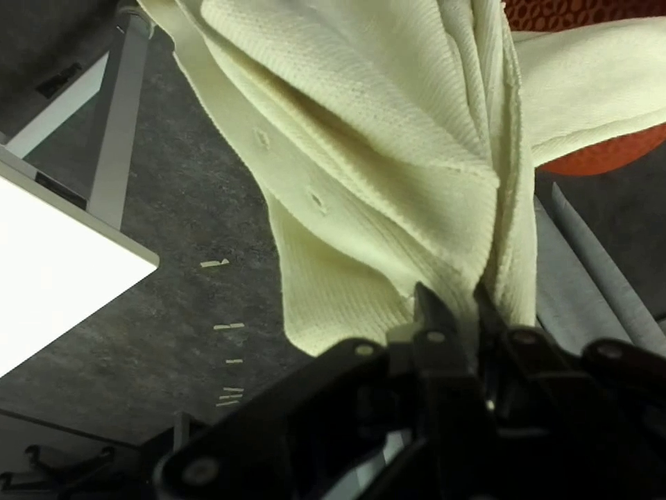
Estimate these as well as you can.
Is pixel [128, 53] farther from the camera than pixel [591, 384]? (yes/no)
Yes

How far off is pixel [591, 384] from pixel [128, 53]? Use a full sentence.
Between pixel [128, 53] and pixel [591, 384], the distance is 111.6cm.

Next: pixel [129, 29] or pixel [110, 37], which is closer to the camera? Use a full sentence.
When pixel [129, 29] and pixel [110, 37] are compared by distance to the camera, the closer is pixel [129, 29].

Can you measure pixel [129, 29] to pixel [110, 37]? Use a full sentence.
In the real scene, pixel [129, 29] and pixel [110, 37] are separated by 21.8cm, point to point.

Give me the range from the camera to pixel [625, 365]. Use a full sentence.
The estimated depth of pixel [625, 365] from the camera is 11.2cm.

